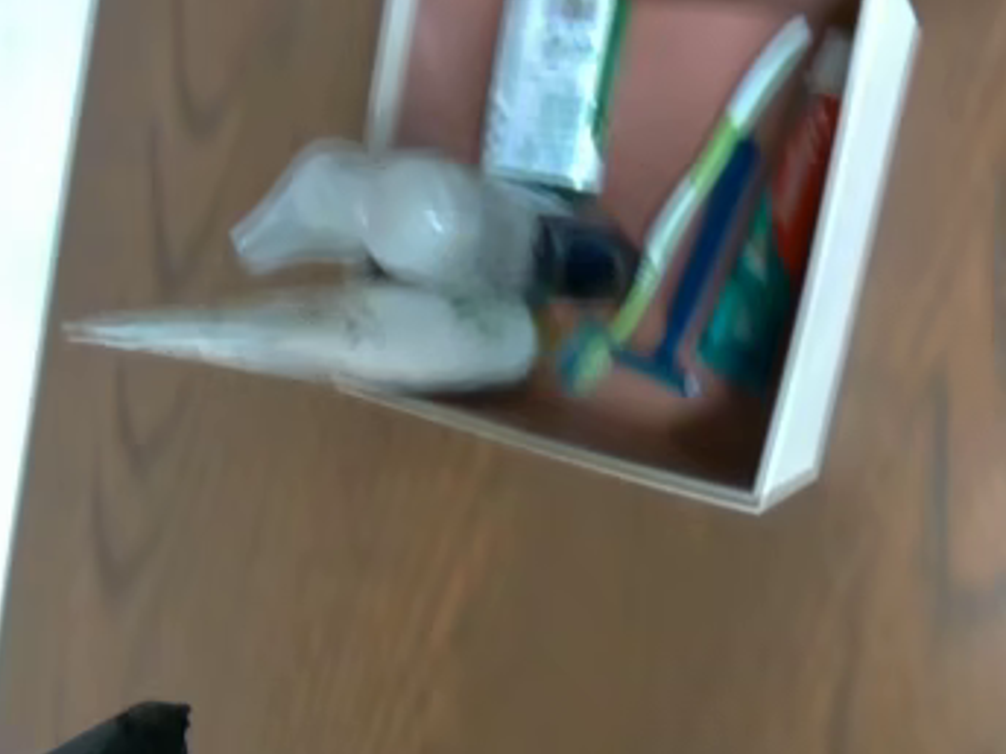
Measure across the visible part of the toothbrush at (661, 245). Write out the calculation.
True size ≈ 19.2 cm
Edge pixels: (567, 390), (808, 23)
Apparent size = √((808 - 567)² + (390 - 23)²) = 439 px
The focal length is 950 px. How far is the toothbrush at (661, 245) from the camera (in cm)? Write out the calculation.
Depth = focal length · true size / apparent size = 950 · 19.2 / 439 = 41.5 cm
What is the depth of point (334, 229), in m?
0.301
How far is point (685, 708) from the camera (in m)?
0.444
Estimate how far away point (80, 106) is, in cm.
57.3
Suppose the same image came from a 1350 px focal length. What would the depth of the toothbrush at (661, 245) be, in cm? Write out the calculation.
Depth = focal length · true size / apparent size = 1350 · 19.2 / 439 = 59.0 cm
